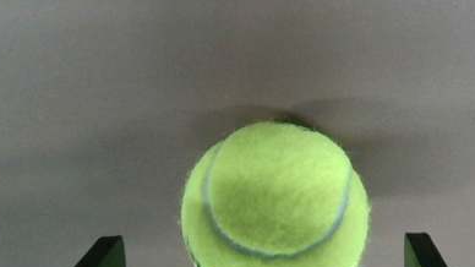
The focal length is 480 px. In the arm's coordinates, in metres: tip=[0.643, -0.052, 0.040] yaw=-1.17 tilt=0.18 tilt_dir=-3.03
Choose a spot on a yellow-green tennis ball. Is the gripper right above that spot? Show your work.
Yellow-green tennis ball: at (276, 214)
Spot straight below the gripper: (265, 243)
Offset right in the picture ≈ 0.005 m
Offset up in the picture ≈ 0.019 m
Picture right, in the arm's axes = (cos(yaw), sin(yaw)) = (cos(-1.17), sin(-1.17)) = (0.390, -0.921)
Picture up, in the arm's axes = (-sin(yaw), cos(yaw)) = (0.921, 0.390)
Move = offset right · picture right + offset up · picture up = 0.005 · (0.390, -0.921) + 0.019 · (0.921, 0.390) = (0.019, 0.003) m
New position = tip + move = (0.643, -0.052) + (0.019, 0.003) = (0.662, -0.049) m
Length of the move = √(0.019² + 0.003²) = 0.019 m
Lined up (within 0.02 m)? 0.019 < 0.02, so yes
